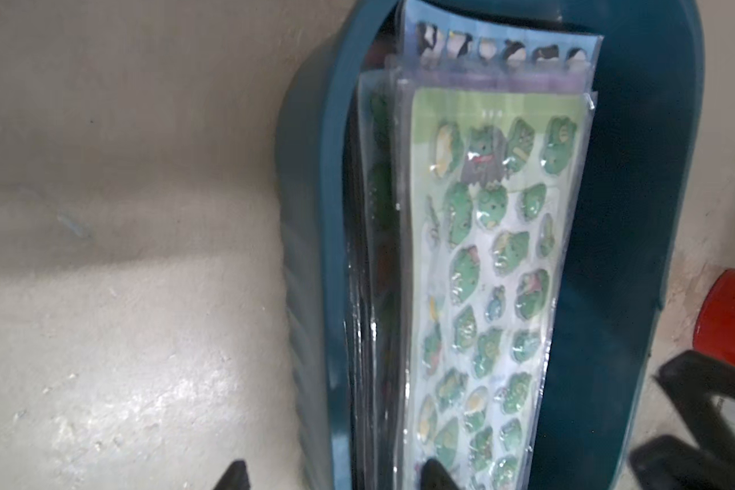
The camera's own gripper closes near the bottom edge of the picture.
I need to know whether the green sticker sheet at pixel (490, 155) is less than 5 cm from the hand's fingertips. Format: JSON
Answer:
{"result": false}
